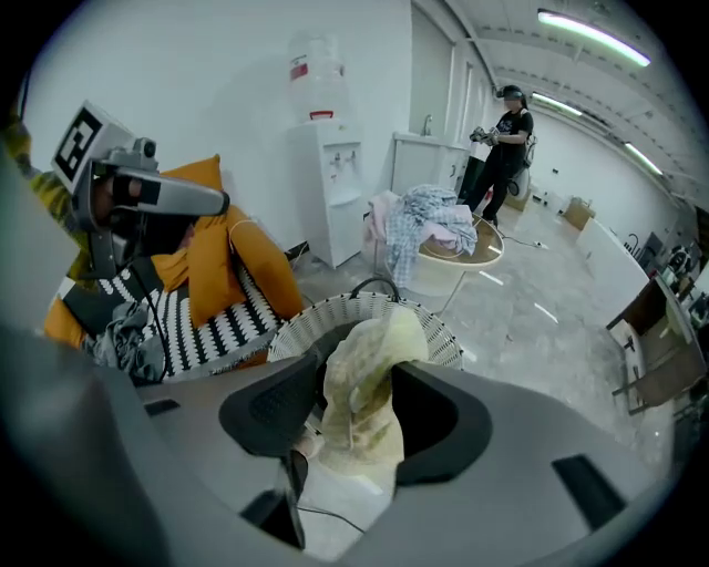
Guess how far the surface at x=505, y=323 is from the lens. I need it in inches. Approx. 30.5 inches
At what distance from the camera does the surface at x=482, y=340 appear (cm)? Approx. 72.3 centimeters
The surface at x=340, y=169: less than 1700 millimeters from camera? Yes
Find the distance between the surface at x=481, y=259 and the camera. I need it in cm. Approx. 49.1 centimeters
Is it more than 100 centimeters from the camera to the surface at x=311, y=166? No
